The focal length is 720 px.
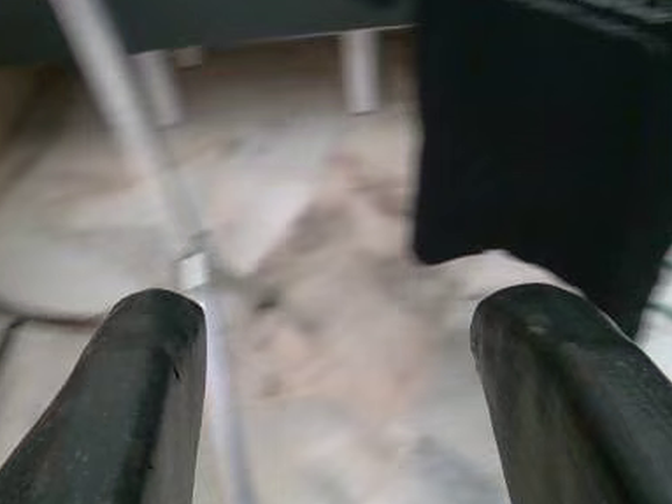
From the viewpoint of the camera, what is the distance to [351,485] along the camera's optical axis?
822mm

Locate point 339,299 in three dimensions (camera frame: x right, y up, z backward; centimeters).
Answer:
(0.4, -6.8, -102.0)

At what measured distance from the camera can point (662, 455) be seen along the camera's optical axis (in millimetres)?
63

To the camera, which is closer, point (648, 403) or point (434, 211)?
point (648, 403)

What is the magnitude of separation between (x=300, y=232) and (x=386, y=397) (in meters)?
0.334

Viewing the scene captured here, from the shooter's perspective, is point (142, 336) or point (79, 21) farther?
point (79, 21)

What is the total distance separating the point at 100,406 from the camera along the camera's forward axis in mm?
66

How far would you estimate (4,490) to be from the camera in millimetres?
58

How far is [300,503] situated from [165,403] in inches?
31.12

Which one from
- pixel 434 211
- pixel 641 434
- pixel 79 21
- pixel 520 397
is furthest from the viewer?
pixel 434 211

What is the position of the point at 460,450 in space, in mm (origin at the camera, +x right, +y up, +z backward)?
(146, -234, -847)

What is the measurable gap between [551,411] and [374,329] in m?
0.904

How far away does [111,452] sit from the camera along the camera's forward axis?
0.060 m

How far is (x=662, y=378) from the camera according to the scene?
0.074m

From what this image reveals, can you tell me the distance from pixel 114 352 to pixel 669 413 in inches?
2.17

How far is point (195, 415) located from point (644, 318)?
617mm

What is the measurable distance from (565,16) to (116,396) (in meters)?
0.529

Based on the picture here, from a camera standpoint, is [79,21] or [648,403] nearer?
[648,403]

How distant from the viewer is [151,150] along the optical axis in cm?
57.6

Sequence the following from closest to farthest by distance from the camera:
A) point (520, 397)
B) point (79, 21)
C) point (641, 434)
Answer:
point (641, 434) < point (520, 397) < point (79, 21)

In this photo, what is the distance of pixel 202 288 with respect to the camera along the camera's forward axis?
652mm

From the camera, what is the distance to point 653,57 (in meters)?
0.494

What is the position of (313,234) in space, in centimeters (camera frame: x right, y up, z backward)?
(-3.7, 2.7, -112.3)
